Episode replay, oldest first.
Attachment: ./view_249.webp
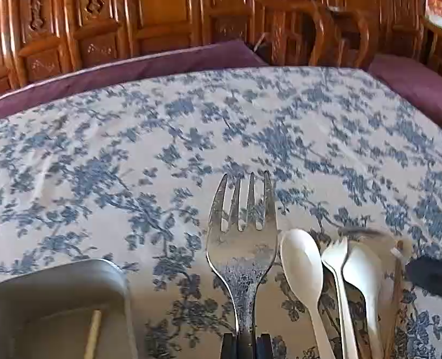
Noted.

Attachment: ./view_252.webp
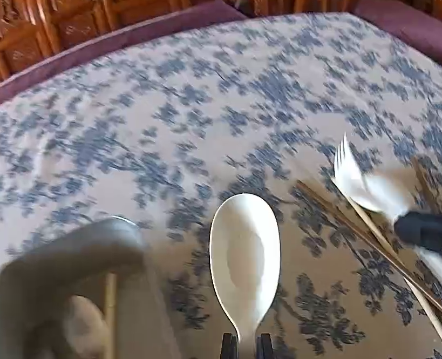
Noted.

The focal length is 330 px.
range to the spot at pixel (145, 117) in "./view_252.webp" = 0.393m
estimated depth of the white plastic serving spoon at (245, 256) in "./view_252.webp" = 0.146m
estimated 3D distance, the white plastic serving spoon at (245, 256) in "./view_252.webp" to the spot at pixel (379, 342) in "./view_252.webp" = 0.119m
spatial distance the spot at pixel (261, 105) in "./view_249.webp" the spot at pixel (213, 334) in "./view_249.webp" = 0.377m
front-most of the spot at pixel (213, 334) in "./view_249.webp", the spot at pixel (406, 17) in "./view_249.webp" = The spot at pixel (213, 334) in "./view_249.webp"
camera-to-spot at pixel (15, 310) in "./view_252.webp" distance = 0.195m
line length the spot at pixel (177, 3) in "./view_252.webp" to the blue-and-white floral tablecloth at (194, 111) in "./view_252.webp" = 0.946m
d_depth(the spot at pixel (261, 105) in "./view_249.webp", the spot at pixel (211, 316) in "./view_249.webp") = 0.281m
